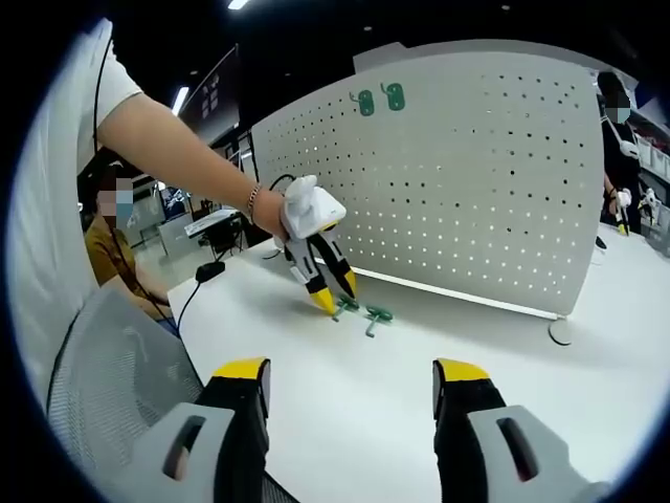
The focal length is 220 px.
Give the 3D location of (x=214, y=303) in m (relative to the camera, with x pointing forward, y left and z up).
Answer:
(0.413, 0.291, -0.100)

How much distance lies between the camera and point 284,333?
316mm

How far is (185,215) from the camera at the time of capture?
3414mm

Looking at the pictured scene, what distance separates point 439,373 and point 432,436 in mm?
136

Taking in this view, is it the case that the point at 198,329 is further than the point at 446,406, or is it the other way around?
the point at 198,329

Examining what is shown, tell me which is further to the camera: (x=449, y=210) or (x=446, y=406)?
(x=449, y=210)

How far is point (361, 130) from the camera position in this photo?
0.315m

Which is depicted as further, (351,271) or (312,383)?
(351,271)

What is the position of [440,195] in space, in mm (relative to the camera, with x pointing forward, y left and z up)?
(286, -130, 88)

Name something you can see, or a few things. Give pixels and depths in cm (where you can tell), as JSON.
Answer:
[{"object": "seated person", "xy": [110, 247]}, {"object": "perforated white pegboard", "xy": [471, 178], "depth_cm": 24.7}]

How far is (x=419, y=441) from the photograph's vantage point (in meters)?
0.145

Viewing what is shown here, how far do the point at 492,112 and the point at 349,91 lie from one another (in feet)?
0.742

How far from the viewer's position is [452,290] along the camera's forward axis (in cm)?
33.4

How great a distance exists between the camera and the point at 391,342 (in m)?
0.276

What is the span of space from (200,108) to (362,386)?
113.6 centimetres

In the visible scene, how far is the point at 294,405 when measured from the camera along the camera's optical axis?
202 mm

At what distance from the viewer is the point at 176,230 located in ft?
10.799

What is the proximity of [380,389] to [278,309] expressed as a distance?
0.232 m
